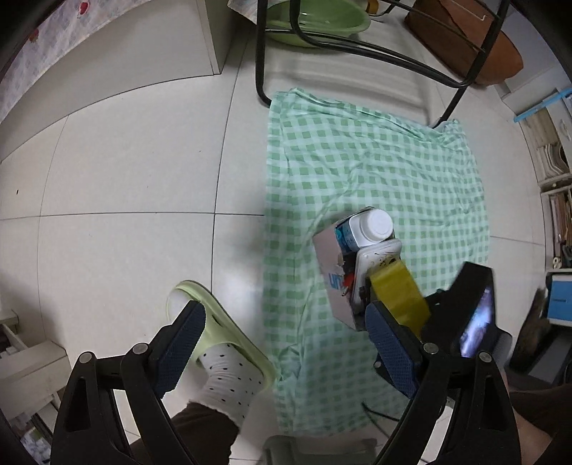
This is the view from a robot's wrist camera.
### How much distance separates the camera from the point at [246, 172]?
15.8 in

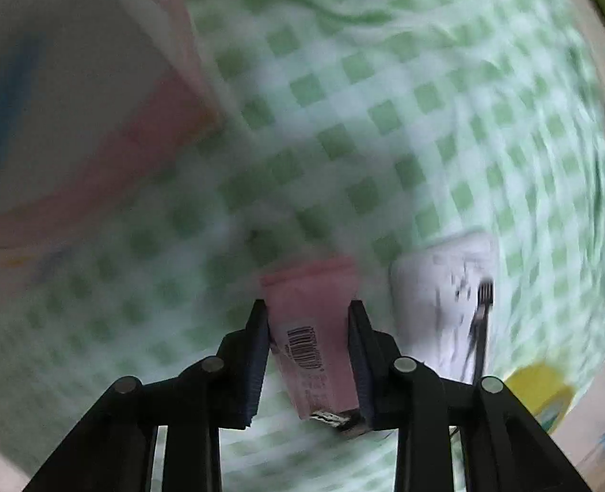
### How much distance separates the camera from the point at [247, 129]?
5.8 in

